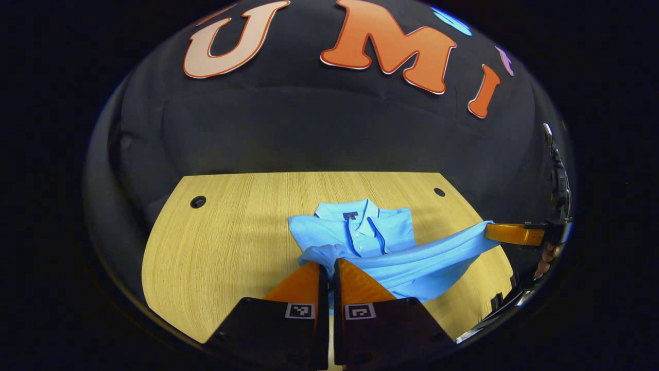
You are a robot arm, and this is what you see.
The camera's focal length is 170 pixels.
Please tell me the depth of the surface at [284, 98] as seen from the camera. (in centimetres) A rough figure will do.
around 33 cm
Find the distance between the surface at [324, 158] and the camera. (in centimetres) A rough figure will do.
around 51 cm
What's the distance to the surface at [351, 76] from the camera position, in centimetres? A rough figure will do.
around 30 cm
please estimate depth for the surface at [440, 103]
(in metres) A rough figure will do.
around 0.35 m
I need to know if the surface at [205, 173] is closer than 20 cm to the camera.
no
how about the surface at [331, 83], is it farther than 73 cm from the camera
no
